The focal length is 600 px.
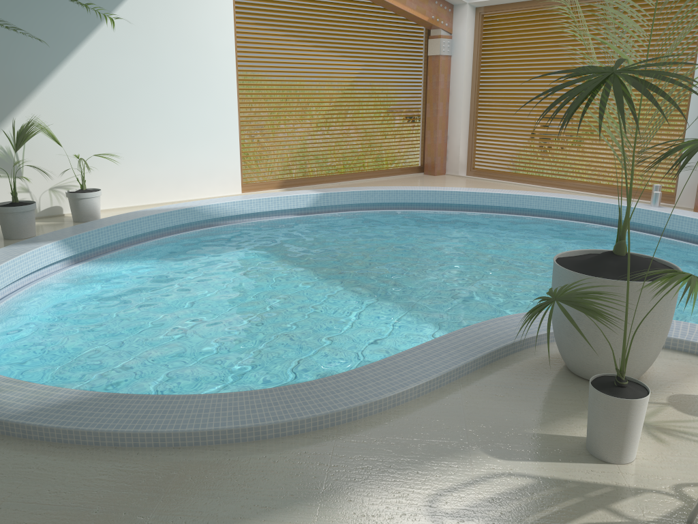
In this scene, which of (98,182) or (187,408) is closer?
(187,408)

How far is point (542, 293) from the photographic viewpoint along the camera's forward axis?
5675 millimetres

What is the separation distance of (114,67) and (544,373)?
6.79 metres

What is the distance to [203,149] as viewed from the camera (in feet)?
29.0

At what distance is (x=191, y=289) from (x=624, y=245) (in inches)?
153

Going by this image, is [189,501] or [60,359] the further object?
[60,359]

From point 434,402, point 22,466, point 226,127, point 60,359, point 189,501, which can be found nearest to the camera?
point 189,501

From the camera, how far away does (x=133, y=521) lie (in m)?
2.29

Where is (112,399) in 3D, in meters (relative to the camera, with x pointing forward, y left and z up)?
(3.03, 1.18, -0.69)

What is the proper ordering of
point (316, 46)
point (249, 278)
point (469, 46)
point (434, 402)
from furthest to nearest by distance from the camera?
point (469, 46), point (316, 46), point (249, 278), point (434, 402)

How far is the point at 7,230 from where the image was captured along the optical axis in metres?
6.53

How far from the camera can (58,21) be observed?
731 centimetres

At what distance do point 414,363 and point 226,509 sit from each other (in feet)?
4.68

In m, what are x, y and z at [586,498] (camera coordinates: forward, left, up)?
(2.43, -0.95, -0.95)

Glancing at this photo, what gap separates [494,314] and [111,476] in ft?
11.3

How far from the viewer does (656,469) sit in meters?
2.62

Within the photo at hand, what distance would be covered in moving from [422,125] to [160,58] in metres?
5.42

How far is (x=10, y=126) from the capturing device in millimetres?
7232

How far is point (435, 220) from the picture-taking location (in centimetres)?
884

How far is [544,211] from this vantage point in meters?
9.09

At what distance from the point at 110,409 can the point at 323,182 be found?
793 cm

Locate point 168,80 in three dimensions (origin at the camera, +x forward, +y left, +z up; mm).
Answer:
(8302, 2476, 2495)
